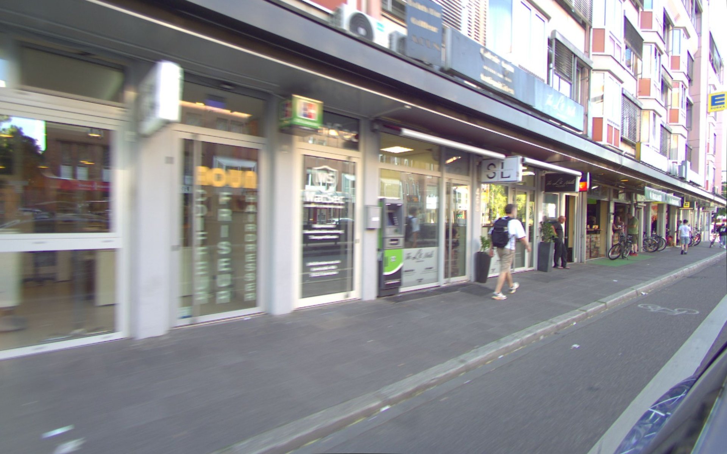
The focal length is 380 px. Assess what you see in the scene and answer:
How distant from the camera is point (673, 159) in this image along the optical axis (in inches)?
764

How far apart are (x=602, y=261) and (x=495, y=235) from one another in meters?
8.13

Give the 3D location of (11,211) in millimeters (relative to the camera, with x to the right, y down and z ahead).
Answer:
(-7106, -226, 7693)

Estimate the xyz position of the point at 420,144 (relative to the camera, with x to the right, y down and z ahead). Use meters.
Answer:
(1.27, -1.53, 7.67)

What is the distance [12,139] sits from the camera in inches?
303

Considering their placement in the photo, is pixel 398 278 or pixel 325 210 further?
pixel 398 278

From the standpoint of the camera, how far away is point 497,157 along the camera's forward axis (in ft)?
27.0

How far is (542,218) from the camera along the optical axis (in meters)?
10.8

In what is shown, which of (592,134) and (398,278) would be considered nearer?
(398,278)

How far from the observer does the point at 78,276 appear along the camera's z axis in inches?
229

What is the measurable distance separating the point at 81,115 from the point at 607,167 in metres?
14.5

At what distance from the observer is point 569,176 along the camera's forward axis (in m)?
10.2

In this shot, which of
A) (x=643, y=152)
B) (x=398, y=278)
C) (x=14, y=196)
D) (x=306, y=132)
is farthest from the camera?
(x=643, y=152)

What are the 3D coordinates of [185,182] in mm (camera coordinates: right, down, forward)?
(-2070, -463, 4486)

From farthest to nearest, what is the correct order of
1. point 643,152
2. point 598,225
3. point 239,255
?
1. point 598,225
2. point 643,152
3. point 239,255

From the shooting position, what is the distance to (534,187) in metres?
10.8

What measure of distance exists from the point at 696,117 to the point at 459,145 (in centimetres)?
2917

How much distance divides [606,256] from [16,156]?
59.5 ft

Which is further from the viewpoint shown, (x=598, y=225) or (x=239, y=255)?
(x=598, y=225)

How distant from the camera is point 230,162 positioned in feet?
21.1

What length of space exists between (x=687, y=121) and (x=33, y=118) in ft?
99.1

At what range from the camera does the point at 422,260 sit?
7.49m

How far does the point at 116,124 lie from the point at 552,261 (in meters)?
10.6
